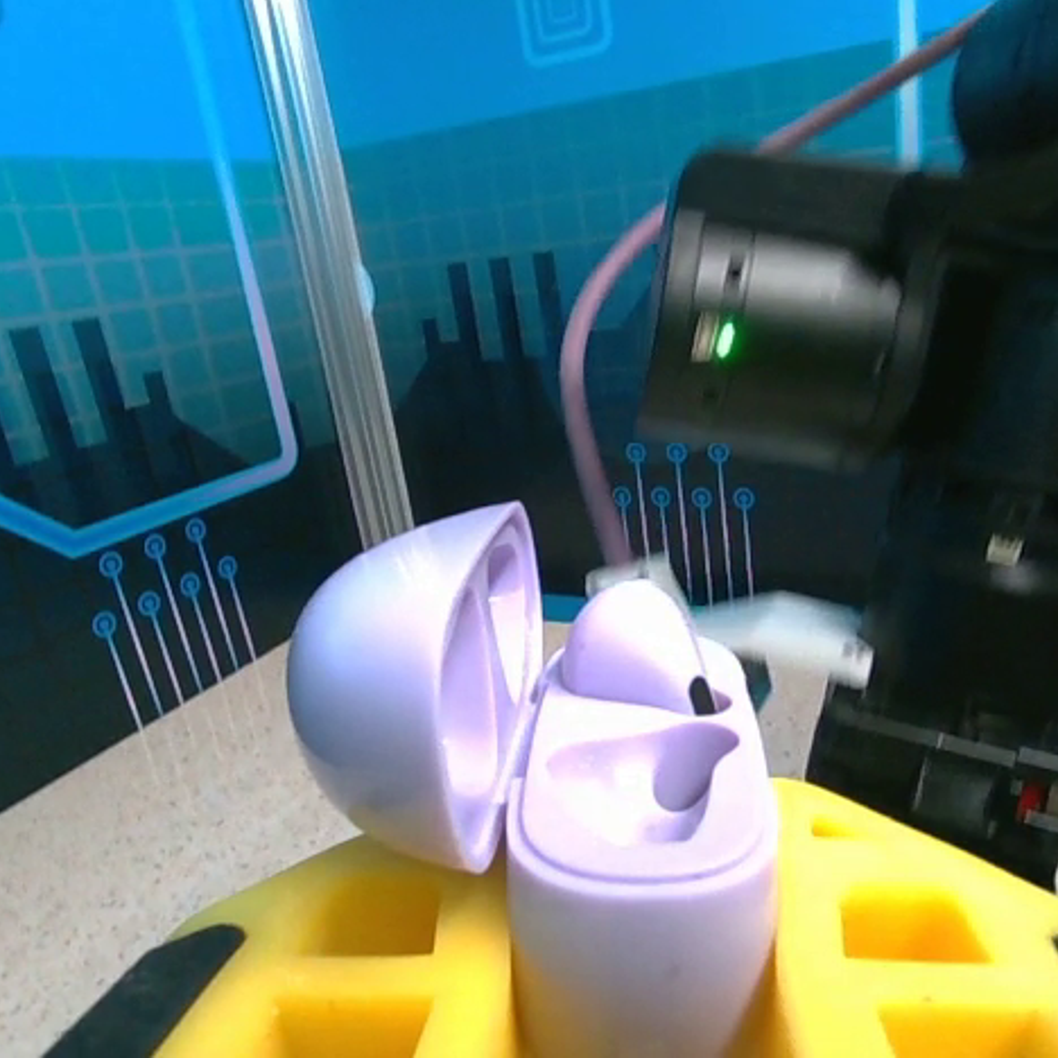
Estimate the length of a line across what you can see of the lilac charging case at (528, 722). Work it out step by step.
Real size ≈ 4.4 cm
Endpoints: (385, 542), (750, 1002)
Apparent size = sqrt((750 - 385)^2 + (1002 - 542)^2) = 587 px
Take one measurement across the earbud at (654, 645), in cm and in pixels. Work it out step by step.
Real size ≈ 1.2 cm
Endpoints: (571, 632), (700, 653)
Apparent size = sqrt((700 - 571)^2 + (653 - 632)^2) = 131 px
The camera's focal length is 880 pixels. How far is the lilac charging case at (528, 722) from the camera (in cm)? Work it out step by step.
Distance = focal length * real size / apparent size = 880 * 4.4 / 587 = 6.6 cm
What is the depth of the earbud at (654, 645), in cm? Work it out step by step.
Distance = focal length * real size / apparent size = 880 * 1.2 / 131 = 8.1 cm
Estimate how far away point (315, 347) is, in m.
0.802
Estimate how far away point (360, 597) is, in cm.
6.5
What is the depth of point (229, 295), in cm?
71.8
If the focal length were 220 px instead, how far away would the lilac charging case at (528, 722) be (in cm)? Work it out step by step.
Distance = focal length * real size / apparent size = 220 * 4.4 / 587 = 1.6 cm
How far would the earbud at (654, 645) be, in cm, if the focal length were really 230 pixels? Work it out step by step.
Distance = focal length * real size / apparent size = 230 * 1.2 / 131 = 2.1 cm
